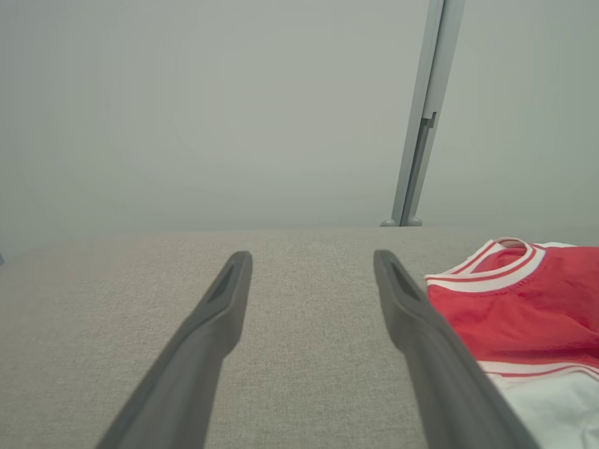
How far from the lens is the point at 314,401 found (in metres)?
0.21

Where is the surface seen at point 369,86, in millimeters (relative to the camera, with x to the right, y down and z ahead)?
(145, -287, 642)

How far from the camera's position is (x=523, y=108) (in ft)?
2.24

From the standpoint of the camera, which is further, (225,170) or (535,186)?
(535,186)

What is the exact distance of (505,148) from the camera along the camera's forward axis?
72.6cm

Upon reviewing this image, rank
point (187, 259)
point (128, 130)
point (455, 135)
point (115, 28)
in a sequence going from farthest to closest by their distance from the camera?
point (455, 135) > point (128, 130) > point (115, 28) > point (187, 259)

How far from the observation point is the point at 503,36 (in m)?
0.61

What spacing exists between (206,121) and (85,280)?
0.41m

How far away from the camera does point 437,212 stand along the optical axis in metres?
0.80

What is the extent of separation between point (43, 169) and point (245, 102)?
0.44 meters

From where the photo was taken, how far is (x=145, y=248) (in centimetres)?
41.1

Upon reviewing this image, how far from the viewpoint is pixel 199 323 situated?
73 mm

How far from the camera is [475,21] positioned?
0.60 metres

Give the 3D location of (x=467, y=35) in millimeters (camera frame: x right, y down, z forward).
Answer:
(343, -388, 613)

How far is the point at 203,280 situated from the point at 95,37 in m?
0.52

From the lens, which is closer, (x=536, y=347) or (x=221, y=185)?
(x=536, y=347)

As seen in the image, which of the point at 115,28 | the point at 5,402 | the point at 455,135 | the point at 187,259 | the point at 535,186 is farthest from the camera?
the point at 535,186

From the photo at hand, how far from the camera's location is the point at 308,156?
2.287 feet

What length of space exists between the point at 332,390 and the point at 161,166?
0.61 meters

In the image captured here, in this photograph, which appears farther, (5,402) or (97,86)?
(97,86)

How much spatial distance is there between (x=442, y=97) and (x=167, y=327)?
0.69 m

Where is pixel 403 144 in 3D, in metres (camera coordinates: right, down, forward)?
(0.240, -0.184, 0.704)

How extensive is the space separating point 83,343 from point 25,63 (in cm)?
58.8
